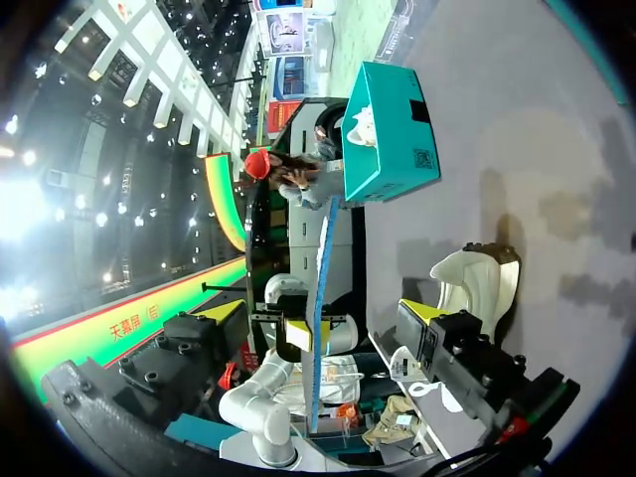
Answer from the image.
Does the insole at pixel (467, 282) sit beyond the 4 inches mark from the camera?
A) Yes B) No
A
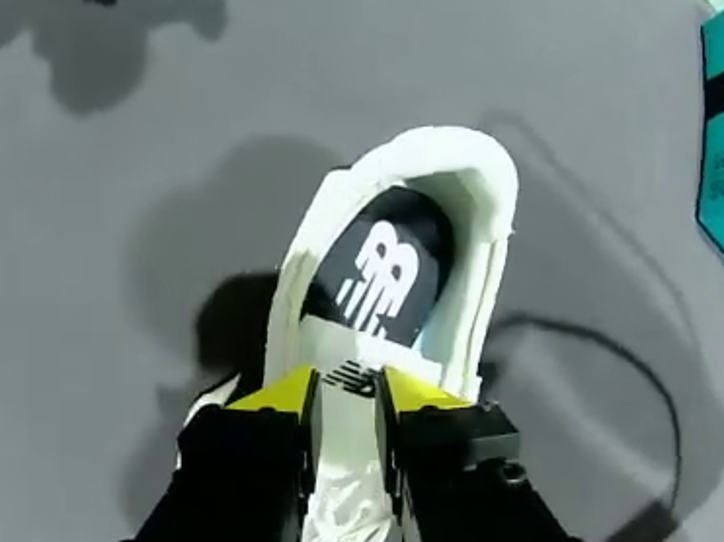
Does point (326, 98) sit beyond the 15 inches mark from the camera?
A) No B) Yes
A
